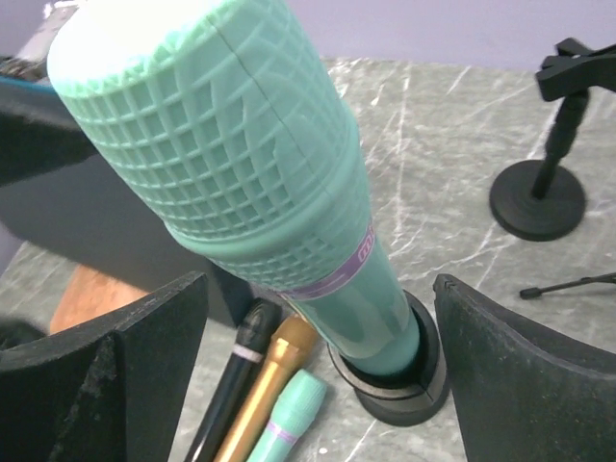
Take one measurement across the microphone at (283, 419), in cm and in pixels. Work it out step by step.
True span ~ 3.9 cm
Edges: (271, 413), (305, 430)
Span in the image = sqrt((305 - 271)**2 + (430 - 413)**2) = 38 px
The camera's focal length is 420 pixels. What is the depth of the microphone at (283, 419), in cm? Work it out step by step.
Depth = focal length * true span / span in the image = 420 * 3.9 / 38 = 43.1 cm
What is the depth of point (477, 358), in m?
0.104
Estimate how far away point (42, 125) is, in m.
0.173
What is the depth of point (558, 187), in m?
0.503
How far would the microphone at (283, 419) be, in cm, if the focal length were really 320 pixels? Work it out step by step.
Depth = focal length * true span / span in the image = 320 * 3.9 / 38 = 32.8 cm
